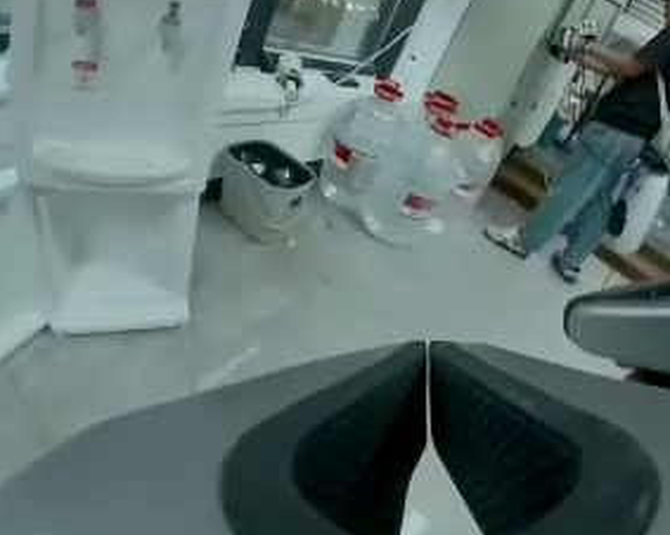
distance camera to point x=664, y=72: 90.6 cm
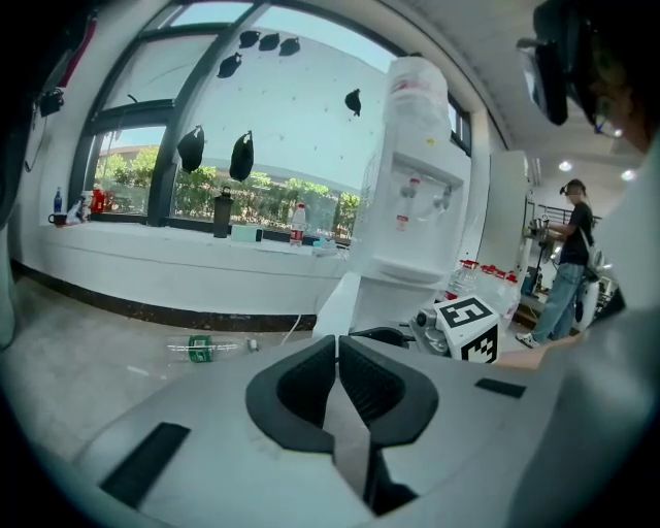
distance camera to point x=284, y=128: 73.3 cm
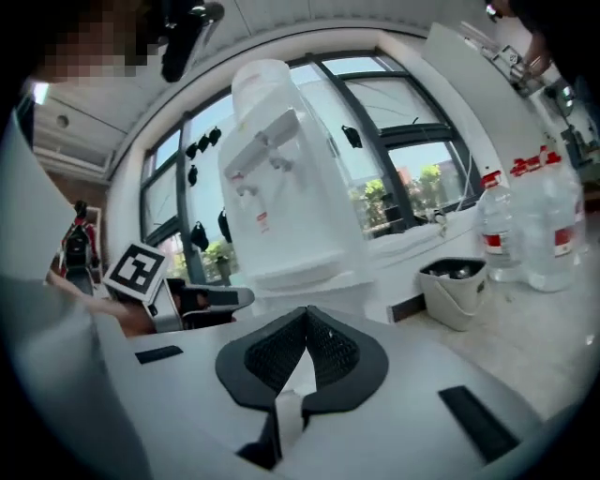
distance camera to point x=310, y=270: 21.5 cm
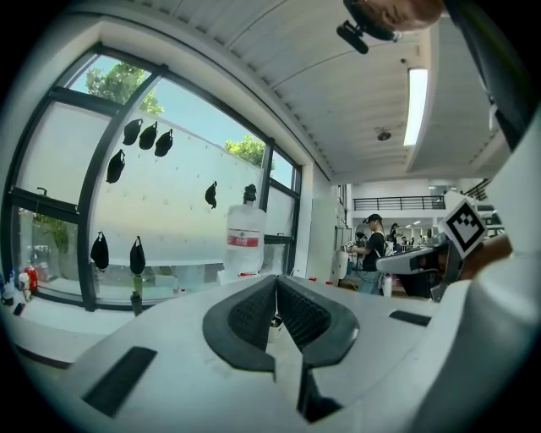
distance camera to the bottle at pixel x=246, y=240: 73.8 cm
